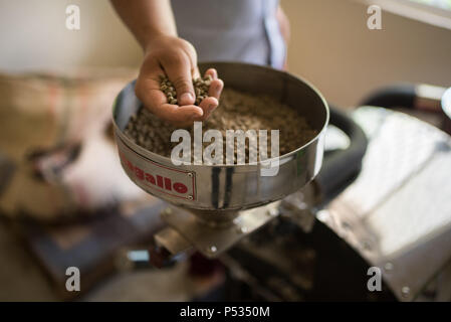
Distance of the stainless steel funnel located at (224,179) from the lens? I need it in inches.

approx. 36.2 inches

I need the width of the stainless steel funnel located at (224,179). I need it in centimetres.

approx. 31.0 centimetres

